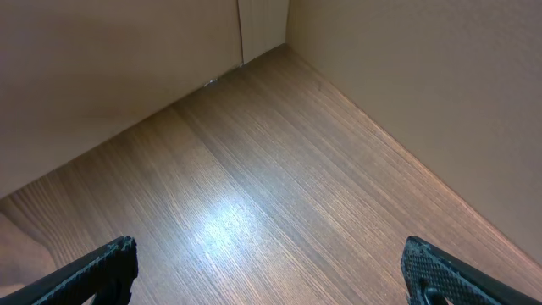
What's the depth to point 464,223?
A: 43 centimeters
B: 28 centimeters
Answer: A
Tell me which of point 256,111 and point 495,177 sits nearer to the lens.
A: point 495,177
B: point 256,111
Answer: A
How far apart are point 464,223 and point 256,111 in real space, point to point?
A: 63 centimeters
B: 40 centimeters
Answer: B
Point 373,143 from point 357,30, distance?
A: 20 centimeters
B: 30 centimeters
Answer: A
Give the 3D distance separating point 258,156 and point 495,177.
A: 35 centimeters
B: 24 centimeters
Answer: A
How far does point 378,97 lie from the point of view of this shot?
A: 48 centimeters
B: 28 centimeters
C: 82 centimeters
Answer: A
I'd like the distance from the camera to point 357,30.
A: 44 centimeters
B: 84 centimeters
Answer: A
